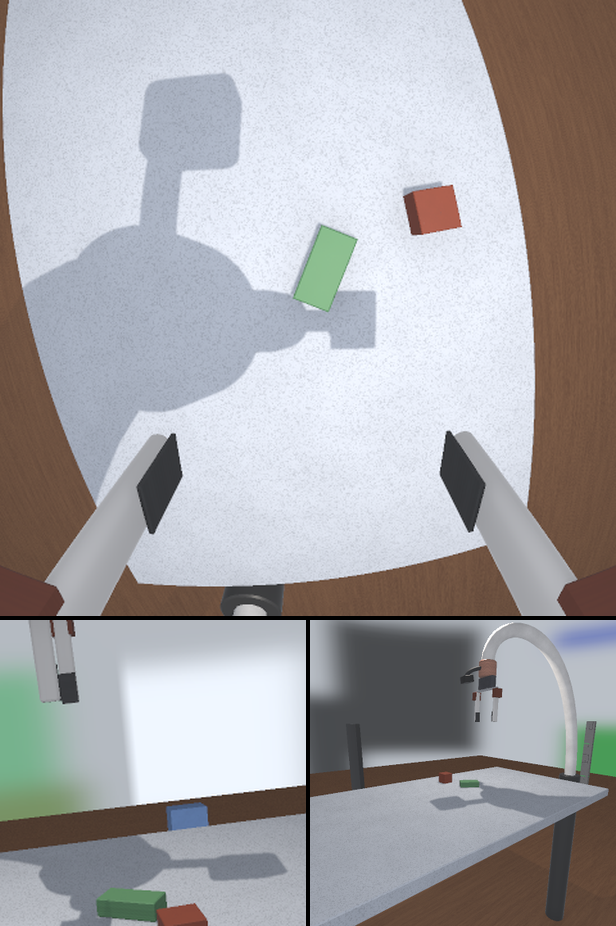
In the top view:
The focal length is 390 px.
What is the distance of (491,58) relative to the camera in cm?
99.1

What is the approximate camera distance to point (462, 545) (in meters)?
0.435

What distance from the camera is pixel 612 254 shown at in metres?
1.088

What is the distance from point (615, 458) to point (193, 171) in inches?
72.64

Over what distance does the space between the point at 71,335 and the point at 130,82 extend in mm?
294

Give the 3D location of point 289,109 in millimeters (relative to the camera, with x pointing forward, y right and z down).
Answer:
(352, -17, -196)

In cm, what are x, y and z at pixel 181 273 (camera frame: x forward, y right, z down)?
(37.9, -12.8, -3.6)

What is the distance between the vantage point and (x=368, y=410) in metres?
0.401

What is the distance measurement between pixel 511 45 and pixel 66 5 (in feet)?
4.229

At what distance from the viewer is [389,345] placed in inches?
15.34

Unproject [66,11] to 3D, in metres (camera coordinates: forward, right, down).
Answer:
(0.325, -0.304, -0.377)

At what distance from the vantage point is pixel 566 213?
1070mm

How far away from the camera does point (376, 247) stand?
0.374 m

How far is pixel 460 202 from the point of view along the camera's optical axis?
36.5 centimetres

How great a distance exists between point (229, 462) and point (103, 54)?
0.496 m

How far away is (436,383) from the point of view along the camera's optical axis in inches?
15.58

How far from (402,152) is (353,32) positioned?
0.143 m
